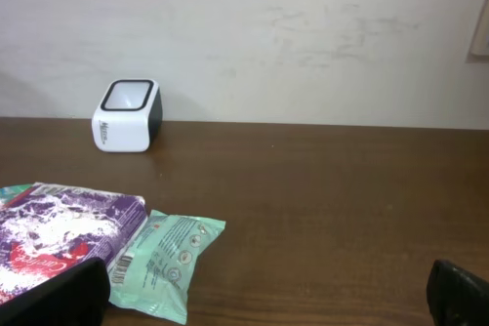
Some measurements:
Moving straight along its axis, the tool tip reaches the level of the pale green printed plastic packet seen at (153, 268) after 127 millimetres.
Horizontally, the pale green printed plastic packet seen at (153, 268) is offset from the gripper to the left.
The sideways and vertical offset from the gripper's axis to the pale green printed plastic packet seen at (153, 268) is 92 millimetres left and 119 millimetres down.
